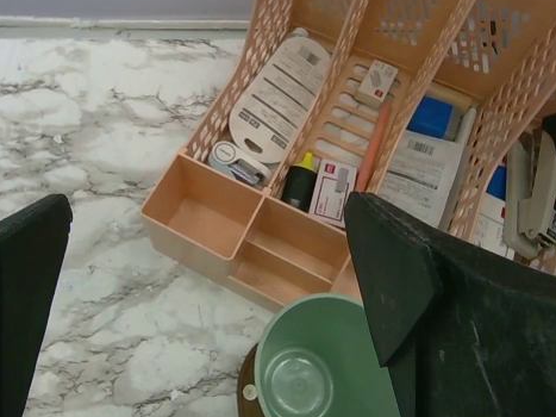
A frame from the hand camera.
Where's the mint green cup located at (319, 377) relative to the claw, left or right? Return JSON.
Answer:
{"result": "right"}
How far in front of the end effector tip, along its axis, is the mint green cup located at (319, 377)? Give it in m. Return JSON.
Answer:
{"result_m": 0.011}
